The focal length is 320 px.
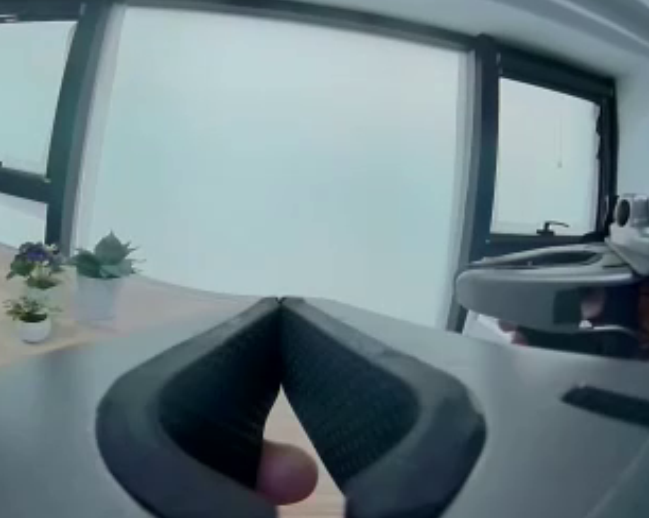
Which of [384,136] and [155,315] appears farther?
[384,136]

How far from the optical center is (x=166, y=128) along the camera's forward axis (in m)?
1.081

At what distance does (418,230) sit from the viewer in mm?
1363

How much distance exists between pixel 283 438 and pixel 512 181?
1.409m

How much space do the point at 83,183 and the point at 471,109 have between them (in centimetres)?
169.3

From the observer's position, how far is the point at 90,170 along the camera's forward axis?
42.22 inches

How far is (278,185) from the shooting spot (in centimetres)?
120.9

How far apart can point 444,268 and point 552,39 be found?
1093 mm

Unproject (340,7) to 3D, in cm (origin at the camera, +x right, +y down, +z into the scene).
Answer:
(9.8, -97.0, 100.4)

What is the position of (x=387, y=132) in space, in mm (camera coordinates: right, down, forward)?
(267, -496, 1229)

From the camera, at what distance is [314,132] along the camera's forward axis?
1.178m

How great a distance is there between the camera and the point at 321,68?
111.3 centimetres

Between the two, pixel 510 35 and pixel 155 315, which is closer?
pixel 155 315

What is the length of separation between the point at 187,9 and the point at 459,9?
1102mm

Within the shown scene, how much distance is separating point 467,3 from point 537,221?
1046mm

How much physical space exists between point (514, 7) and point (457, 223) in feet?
2.924

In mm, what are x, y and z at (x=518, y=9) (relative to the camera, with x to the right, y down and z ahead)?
(755, -820, 853)

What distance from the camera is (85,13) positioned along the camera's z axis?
2.636ft

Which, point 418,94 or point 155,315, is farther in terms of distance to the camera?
point 418,94

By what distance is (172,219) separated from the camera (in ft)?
3.880

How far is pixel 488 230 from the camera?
1346mm
